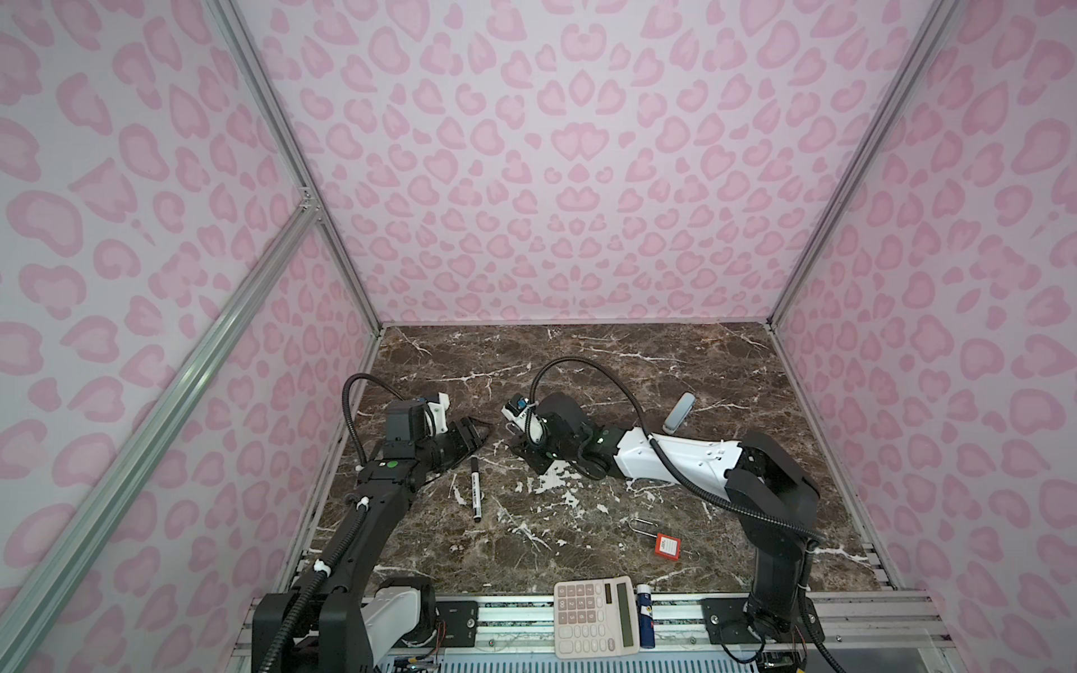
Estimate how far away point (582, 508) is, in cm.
88.6
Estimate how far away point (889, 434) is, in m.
0.87
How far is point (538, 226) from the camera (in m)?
1.04
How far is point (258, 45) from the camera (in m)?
0.75
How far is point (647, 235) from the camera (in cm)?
106.2
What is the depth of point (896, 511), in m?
0.85
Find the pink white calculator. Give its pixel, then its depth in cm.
(592, 619), 73.7 cm
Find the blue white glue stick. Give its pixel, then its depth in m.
(646, 625), 0.724 m
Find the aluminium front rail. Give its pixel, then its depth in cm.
(512, 625), 76.1 cm
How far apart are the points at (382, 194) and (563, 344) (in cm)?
57.9
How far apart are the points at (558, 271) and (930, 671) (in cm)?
107.0
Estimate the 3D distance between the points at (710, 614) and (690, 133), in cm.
93.7
